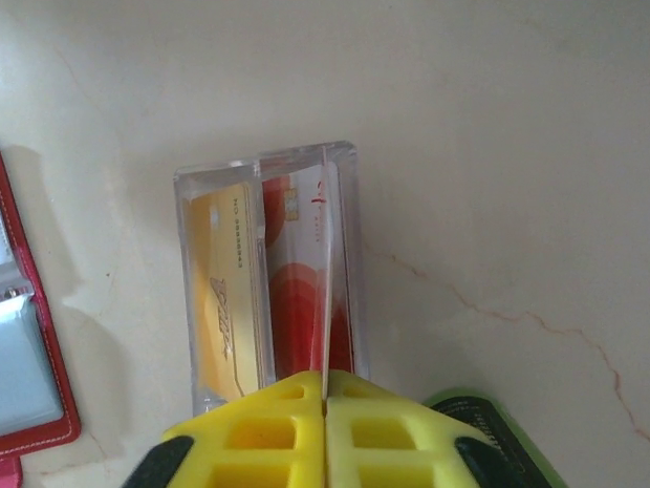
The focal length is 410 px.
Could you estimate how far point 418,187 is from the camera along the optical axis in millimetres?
182

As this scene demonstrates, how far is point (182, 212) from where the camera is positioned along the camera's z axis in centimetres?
18.8

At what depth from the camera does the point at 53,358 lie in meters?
0.199

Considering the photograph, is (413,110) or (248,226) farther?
(413,110)

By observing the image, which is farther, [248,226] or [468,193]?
[468,193]

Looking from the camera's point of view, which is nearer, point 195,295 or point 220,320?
point 220,320

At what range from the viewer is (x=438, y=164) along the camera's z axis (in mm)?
181

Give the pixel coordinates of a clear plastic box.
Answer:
(266, 160)

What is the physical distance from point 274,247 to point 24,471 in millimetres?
189

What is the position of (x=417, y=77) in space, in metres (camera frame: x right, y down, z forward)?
(0.041, -0.073, 0.180)

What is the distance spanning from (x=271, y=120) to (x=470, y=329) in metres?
0.129

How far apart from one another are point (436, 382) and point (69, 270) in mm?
184

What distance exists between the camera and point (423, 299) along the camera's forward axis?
0.183 m

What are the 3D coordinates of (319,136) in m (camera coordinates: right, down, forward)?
(-0.003, -0.048, 0.186)

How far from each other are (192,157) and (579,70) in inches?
6.82

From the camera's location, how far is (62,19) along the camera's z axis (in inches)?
7.75

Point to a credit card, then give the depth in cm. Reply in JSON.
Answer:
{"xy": [325, 276], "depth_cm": 12.8}

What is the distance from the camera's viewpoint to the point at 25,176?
0.661ft

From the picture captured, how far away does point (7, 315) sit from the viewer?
0.195 meters
